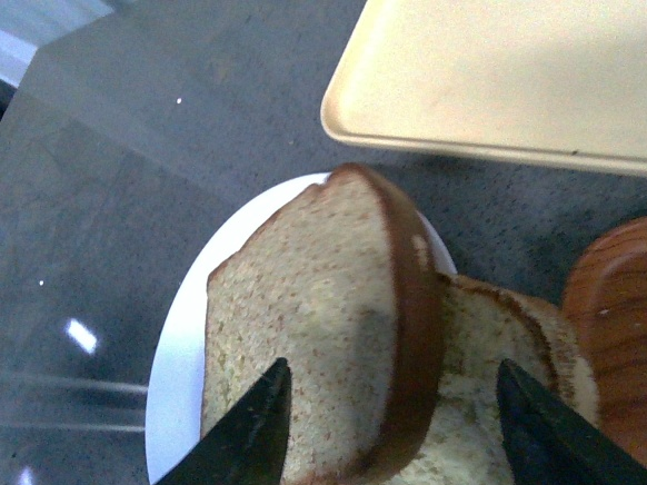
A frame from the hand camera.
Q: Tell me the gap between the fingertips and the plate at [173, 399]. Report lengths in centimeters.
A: 21.3
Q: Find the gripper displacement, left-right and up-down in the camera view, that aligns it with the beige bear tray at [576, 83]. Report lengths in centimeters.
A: 8.7 to the right and 4.5 up
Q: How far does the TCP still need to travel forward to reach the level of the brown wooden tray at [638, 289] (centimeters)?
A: 5.2
